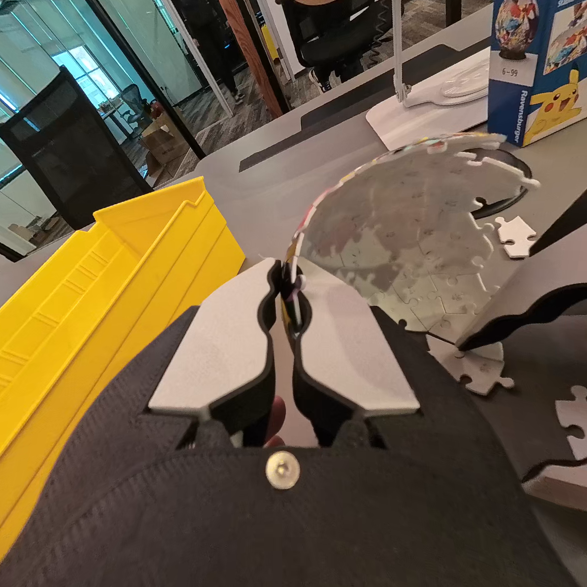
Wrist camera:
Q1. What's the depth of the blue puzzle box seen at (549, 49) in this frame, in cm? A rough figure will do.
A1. 19 centimeters

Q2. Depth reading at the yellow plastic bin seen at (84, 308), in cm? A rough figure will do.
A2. 33 centimeters

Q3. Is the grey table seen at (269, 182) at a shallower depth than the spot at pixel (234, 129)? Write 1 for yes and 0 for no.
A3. 1

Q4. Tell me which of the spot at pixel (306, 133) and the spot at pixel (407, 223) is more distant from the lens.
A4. the spot at pixel (306, 133)

